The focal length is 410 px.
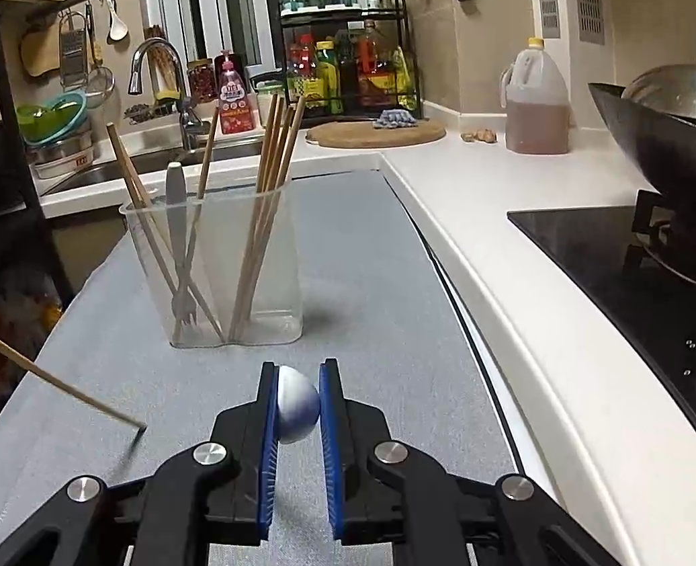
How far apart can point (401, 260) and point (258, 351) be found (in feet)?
0.717

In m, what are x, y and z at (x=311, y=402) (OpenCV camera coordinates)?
(-0.010, 0.036, 0.119)

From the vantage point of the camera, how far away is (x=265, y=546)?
21.6 cm

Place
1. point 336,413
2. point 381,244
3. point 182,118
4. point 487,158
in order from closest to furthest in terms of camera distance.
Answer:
point 336,413 → point 381,244 → point 487,158 → point 182,118

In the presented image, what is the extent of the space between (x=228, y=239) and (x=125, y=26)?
1.267 metres

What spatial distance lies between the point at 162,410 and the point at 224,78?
116.2cm

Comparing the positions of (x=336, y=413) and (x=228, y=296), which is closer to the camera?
(x=336, y=413)

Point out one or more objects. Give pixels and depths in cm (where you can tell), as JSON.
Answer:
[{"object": "chopstick", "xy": [42, 373]}, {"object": "grey worktop", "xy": [366, 265], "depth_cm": 51.1}]

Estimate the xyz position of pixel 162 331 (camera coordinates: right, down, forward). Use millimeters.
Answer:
(-202, 54, 419)

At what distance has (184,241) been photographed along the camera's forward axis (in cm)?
33.9

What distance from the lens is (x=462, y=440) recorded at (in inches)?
11.03

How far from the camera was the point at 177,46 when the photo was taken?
1235 mm

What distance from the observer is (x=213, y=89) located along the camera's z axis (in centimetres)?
122.6

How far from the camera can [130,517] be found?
0.062m

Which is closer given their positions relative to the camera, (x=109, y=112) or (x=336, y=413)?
(x=336, y=413)

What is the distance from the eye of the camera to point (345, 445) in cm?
8.6

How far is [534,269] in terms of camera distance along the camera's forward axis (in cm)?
37.8

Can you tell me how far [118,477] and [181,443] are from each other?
59 millimetres
